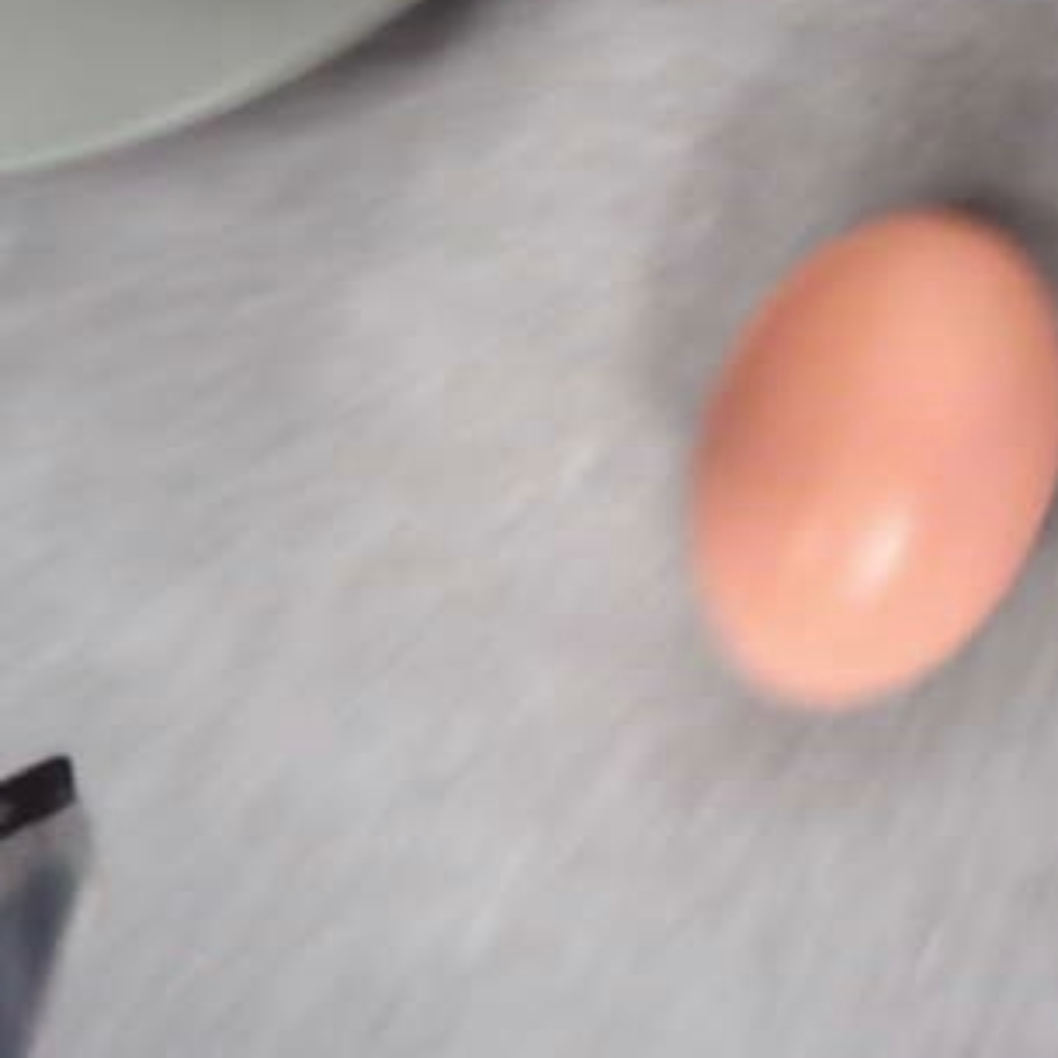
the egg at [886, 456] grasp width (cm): 4
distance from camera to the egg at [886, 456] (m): 0.18
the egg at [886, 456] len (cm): 6
